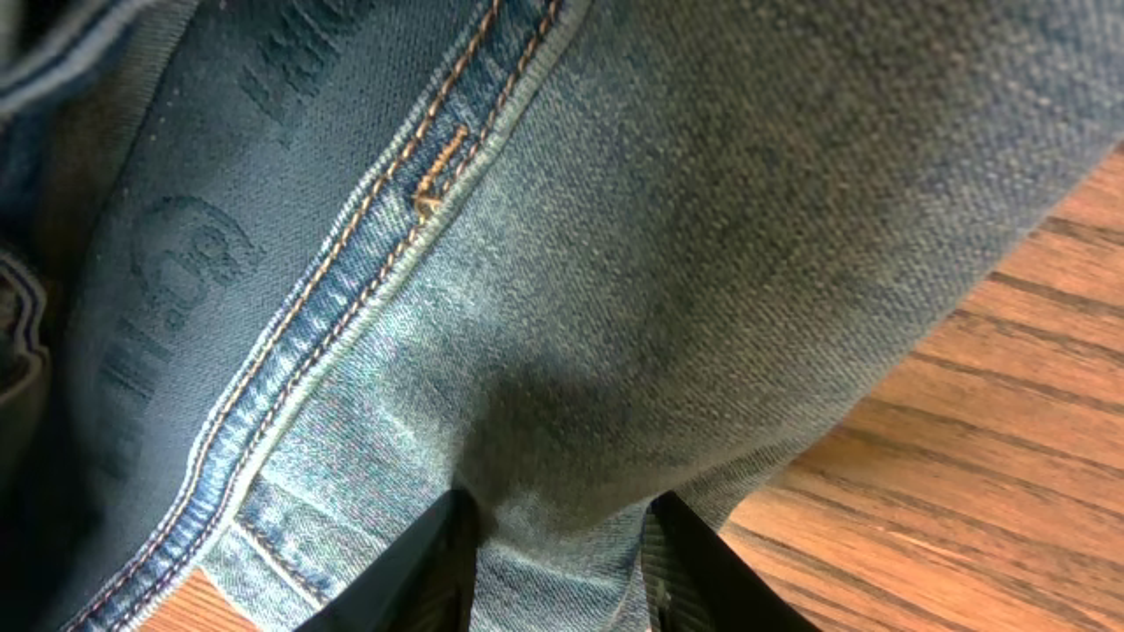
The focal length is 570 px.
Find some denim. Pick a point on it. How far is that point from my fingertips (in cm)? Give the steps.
Where the fingertips would meet: pixel (555, 522), depth: about 9.5 cm
Denim: pixel (680, 195), depth: about 7.7 cm
Ahead = object depth - fingertip depth = 7.7 - 9.5 = -1.8 cm
Right of the fingertips: about 1.7 cm
Down from the fingertips: about -5.1 cm
Straight-line distance = sqrt(ahead^2 + right^2 + down^2) = sqrt((-1.8)^2 + 1.7^2 + (-5.1)^2) = 5.7 cm
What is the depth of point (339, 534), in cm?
11.5
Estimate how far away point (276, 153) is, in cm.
8.5
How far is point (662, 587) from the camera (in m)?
0.082
